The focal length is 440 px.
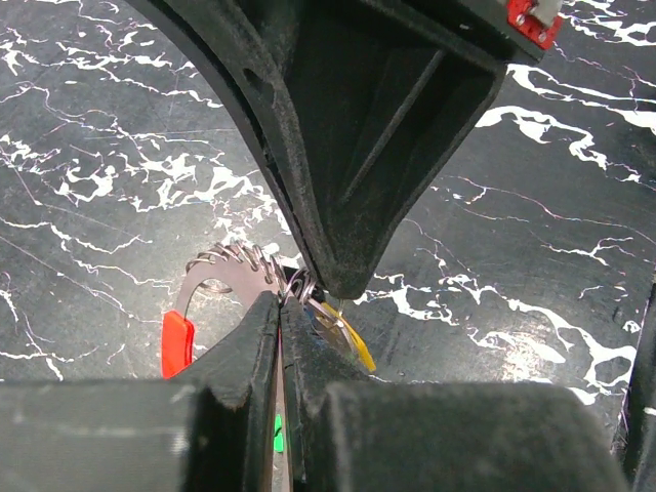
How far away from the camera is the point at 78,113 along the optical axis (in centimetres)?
32.0

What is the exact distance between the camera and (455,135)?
0.12 m

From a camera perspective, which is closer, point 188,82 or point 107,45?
point 188,82

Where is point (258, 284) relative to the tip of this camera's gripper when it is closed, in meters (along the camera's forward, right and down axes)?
(0.013, -0.009, -0.005)

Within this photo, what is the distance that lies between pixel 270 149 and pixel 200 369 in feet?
0.18

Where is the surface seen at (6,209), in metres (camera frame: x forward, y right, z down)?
(0.282, -0.220, -0.025)

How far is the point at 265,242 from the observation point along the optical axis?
0.846 ft

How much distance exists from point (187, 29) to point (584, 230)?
0.23 meters

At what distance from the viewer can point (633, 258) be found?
24.2cm

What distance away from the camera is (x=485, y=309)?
23.3cm

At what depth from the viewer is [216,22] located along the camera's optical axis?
7.8 centimetres

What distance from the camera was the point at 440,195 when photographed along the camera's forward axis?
26.6cm

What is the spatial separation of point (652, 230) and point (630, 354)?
0.07 metres

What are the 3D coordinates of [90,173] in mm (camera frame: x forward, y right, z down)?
(291, -164, -50)

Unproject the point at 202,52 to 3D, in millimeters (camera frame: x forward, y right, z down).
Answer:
(96, -28, -43)

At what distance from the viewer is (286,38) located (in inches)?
3.40

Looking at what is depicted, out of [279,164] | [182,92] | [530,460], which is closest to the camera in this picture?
[530,460]

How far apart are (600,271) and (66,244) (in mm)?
307

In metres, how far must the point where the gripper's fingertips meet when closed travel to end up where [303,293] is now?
0.009

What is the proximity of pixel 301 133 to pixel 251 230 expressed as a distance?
0.553ft

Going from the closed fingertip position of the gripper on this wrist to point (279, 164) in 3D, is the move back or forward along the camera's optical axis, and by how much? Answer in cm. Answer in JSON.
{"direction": "back", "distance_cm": 3.7}

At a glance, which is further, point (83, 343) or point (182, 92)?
point (182, 92)

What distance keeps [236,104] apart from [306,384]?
0.235 ft

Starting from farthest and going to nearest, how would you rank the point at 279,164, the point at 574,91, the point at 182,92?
the point at 182,92, the point at 574,91, the point at 279,164

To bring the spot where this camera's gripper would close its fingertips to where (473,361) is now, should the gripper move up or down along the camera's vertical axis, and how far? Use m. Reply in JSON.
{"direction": "down", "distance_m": 0.037}

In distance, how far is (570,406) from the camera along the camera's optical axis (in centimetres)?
3.4

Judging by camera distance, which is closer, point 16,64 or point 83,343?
point 83,343
